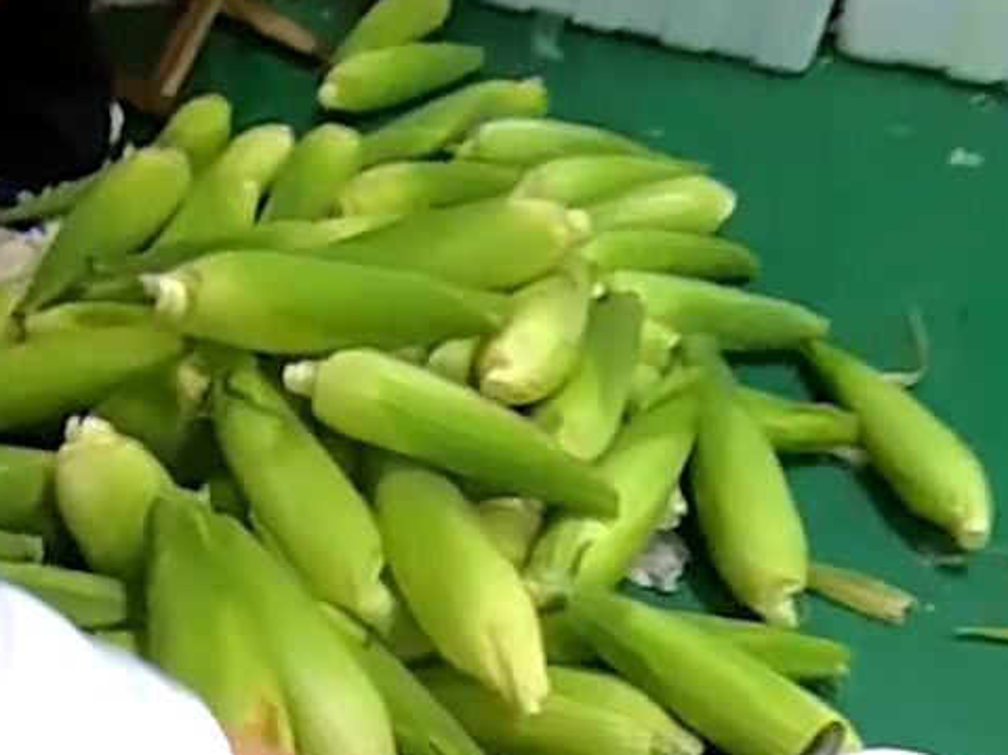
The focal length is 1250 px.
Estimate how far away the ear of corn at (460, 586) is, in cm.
78.8
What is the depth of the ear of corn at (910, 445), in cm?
104.7
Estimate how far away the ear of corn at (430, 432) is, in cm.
85.3
